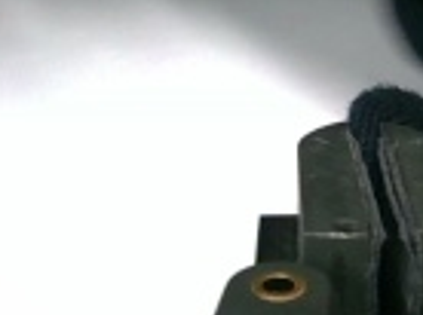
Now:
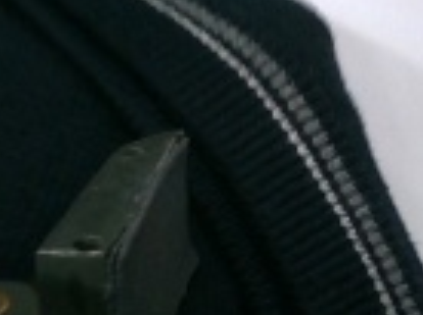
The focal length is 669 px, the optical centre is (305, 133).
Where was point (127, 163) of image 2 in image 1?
on the gripper
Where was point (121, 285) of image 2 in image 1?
on the gripper
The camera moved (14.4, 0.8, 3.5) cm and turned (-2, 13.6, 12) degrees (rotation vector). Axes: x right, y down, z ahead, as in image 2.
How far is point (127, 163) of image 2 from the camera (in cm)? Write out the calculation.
In image 1: it moves with the camera, so can't triangulate
Estimated depth: about 9.1 cm
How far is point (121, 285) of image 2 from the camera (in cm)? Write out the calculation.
In image 1: it moves with the camera, so can't triangulate
Estimated depth: about 6.9 cm
